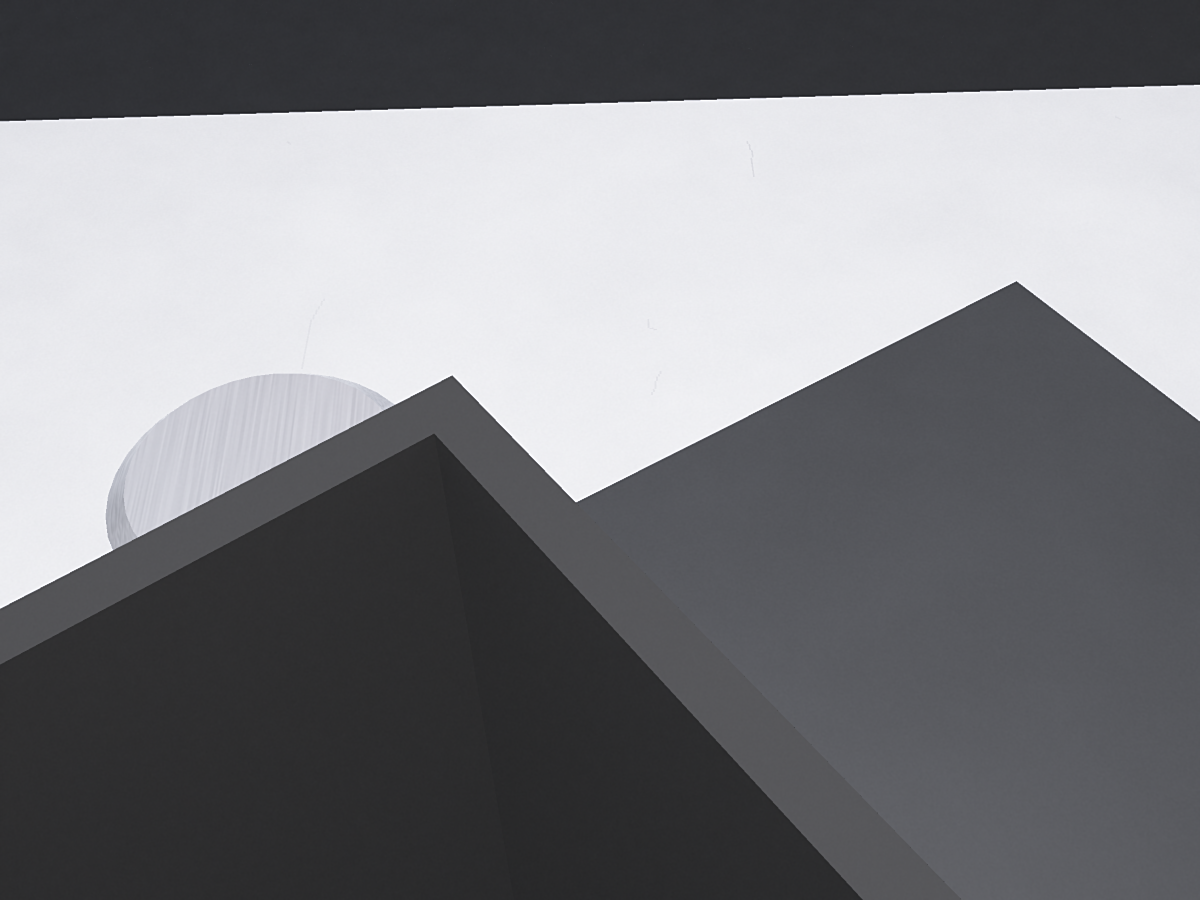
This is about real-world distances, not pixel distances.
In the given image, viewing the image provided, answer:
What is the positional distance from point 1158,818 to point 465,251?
0.286 metres

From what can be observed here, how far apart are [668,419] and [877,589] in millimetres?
112

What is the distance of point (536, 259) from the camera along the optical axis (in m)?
0.469

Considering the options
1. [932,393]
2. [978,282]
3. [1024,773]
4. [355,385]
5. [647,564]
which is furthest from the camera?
[978,282]

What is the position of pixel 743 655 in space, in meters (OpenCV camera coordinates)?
(0.032, 0.046, 0.312)

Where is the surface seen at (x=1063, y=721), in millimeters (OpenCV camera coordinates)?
(99, 58, 298)

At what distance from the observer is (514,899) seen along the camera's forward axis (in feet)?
0.941

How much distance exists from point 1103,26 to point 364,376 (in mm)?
1988

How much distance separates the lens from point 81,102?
2.062 metres

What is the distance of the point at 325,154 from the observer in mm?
513

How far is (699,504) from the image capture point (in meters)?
0.342

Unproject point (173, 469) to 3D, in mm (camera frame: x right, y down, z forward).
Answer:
(-70, 3, 228)

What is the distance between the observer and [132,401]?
0.429 metres

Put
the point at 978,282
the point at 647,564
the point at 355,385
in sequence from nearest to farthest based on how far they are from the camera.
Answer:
the point at 355,385
the point at 647,564
the point at 978,282

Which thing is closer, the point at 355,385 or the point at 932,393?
the point at 355,385

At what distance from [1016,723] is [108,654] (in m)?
0.199

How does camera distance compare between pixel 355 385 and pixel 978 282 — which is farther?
pixel 978 282

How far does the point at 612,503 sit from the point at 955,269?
17.9 cm

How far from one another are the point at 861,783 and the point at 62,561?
0.230 meters

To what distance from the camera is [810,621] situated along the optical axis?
31.7cm

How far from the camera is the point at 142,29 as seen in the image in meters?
2.196

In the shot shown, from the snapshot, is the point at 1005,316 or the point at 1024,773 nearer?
the point at 1024,773

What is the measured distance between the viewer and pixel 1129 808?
284mm
